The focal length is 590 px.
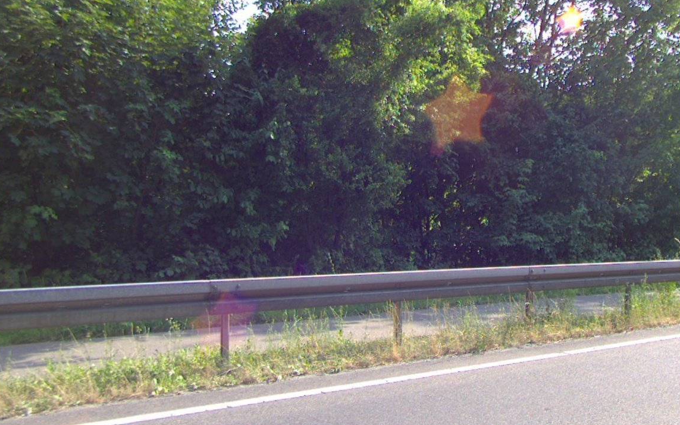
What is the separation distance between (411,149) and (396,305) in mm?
4938

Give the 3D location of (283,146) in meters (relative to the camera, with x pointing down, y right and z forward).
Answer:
(-1.00, -0.87, 9.19)

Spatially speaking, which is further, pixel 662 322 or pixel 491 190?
pixel 491 190

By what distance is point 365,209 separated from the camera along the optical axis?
34.7 ft

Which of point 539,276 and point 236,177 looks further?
point 236,177

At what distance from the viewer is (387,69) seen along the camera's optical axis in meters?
10.1

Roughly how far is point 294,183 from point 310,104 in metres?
1.30

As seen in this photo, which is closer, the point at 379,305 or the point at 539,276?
the point at 539,276

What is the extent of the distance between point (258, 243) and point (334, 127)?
234 centimetres

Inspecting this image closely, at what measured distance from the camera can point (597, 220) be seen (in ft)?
42.9

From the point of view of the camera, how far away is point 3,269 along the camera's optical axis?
26.7 ft

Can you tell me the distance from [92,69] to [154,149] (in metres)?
1.30

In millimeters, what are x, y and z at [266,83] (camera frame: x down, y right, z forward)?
(-2053, -1199, 9729)

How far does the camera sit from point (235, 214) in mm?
9989

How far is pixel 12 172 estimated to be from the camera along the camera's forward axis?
7622 millimetres

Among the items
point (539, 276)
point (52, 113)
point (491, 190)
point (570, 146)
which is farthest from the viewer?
point (491, 190)

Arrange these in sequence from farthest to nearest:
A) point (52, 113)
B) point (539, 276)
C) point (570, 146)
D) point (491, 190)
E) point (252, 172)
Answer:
point (491, 190), point (570, 146), point (252, 172), point (52, 113), point (539, 276)

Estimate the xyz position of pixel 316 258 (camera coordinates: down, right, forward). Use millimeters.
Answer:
(778, -400, 10308)

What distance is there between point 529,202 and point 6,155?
10349 millimetres

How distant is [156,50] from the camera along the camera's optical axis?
891 cm

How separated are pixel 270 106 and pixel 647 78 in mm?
9699

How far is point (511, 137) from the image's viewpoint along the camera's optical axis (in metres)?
14.0

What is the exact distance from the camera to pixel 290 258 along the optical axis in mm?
10558
